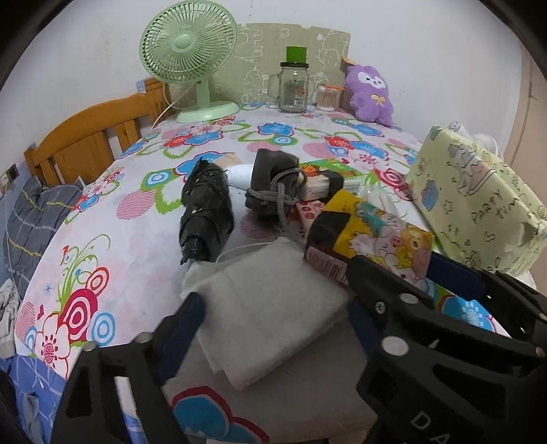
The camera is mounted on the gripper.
> Camera-to-white folded cloth located at [270, 307] range? I need it in centimeters.
about 11.0 centimetres
> Where along the depth axis is the spot at [316, 145], counting from the camera? I need it in centimeters.
about 31.3 centimetres
> From the camera, how far is the spot at [170, 156]? I need it in centimeters.
about 28.8 centimetres
> What's the camera's distance to the spot at [186, 100]? I need it in centimeters.
about 52.5 centimetres
> What's the camera depth reading for the spot at [389, 243]? I need it in centimeters.
about 10.5 centimetres
> Could you estimate how much farther the spot at [256, 88] is from the camera than the spot at [315, 273]? I need it in centimeters.
about 40.4 centimetres
> Depth of the spot at [290, 255] from the viewer? I need it in centimeters.
about 13.1 centimetres
